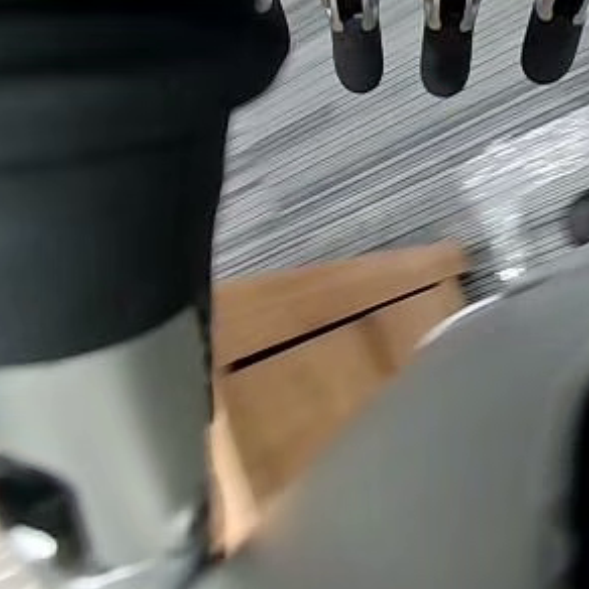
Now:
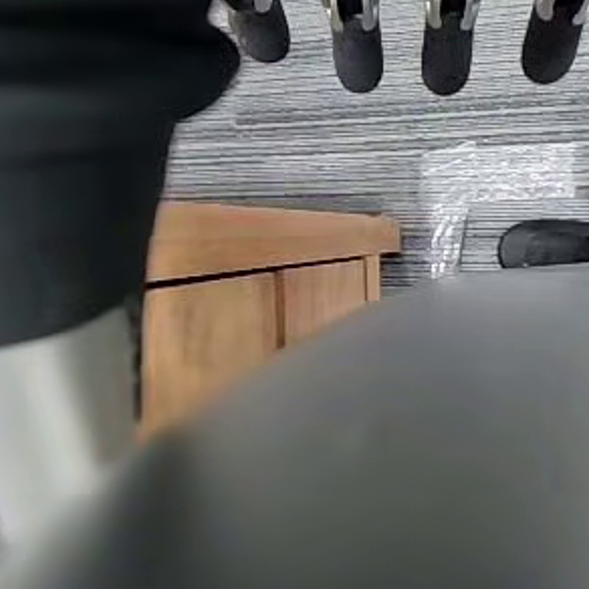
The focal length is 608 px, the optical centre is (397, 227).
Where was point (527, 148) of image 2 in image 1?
[556, 123]
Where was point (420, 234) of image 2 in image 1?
[482, 247]
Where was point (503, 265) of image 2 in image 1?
[578, 243]
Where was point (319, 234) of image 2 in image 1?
[390, 273]
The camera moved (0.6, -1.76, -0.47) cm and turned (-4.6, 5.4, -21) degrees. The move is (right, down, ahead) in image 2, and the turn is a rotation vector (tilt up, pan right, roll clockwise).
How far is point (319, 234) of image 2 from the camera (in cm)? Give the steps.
Match in image 1: (390, 273)
Lens distortion: small
With the camera's turn undone = (390, 273) rotated by (4.6, -5.4, 21) degrees = (327, 209)
Disparity in y = 209 - 234 = -25 px
Pixels from centre = 209 - 227 = -18 px
Depth = (focal length · move down - pixels from centre · move ahead) / disparity = (608 · (-1.76) - (-18) · (-0.47)) / (-25) = (-1070.08 - 8.46) / (-25) = -1078.54 / (-25) = 43.1 cm
